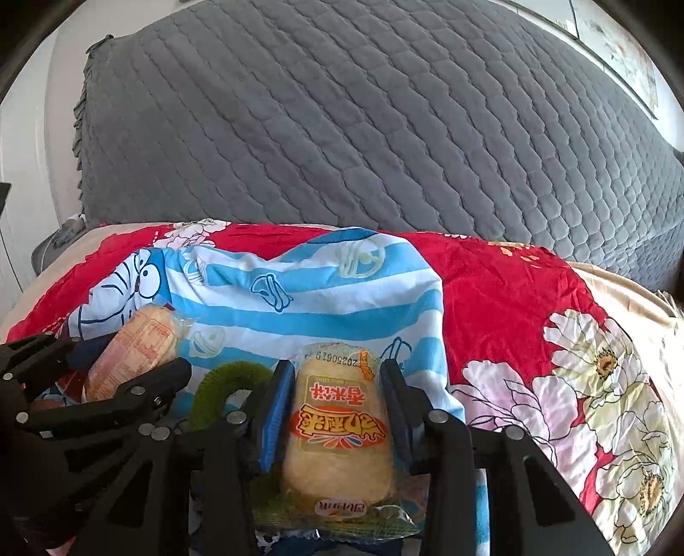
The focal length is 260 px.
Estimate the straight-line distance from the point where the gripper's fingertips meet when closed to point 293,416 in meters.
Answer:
0.04

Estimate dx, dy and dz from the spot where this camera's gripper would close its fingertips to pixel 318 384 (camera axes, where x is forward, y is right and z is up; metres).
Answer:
(-0.029, -0.010, 0.003)

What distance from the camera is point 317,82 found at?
31.1 cm

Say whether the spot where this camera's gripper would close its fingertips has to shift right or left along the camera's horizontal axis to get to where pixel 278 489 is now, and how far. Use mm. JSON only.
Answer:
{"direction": "left", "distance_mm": 23}

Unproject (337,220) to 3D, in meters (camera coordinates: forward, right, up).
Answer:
(0.420, -0.004, 0.129)

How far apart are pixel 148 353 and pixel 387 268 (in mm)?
160

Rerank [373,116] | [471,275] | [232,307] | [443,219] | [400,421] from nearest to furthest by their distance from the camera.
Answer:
1. [400,421]
2. [232,307]
3. [471,275]
4. [373,116]
5. [443,219]

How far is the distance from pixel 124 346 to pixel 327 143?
38.4cm

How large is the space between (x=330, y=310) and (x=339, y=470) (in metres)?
0.13

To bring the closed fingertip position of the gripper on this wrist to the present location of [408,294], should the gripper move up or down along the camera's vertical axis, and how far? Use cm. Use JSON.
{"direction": "up", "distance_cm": 4.0}

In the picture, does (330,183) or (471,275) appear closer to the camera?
(471,275)

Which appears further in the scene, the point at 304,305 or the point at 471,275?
the point at 471,275

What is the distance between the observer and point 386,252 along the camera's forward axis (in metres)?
0.18

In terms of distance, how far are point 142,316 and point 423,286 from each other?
183 mm

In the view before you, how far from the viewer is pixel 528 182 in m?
0.35

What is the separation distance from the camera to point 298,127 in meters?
0.35

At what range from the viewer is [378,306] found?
7.28 inches

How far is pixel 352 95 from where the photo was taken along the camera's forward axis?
1.046ft

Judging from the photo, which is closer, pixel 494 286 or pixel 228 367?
pixel 228 367

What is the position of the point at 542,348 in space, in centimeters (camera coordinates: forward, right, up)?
(17.1, 17.1, -4.2)

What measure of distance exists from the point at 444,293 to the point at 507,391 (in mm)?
112

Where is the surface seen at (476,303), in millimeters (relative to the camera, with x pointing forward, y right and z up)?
(221, 128, -4)

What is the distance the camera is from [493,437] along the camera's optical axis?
67mm

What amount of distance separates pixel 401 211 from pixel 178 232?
1.153 ft

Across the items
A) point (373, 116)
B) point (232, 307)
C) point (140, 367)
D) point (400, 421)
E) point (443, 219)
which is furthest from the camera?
point (443, 219)

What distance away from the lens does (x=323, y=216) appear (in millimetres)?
420

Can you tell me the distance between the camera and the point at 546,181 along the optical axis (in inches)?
13.28
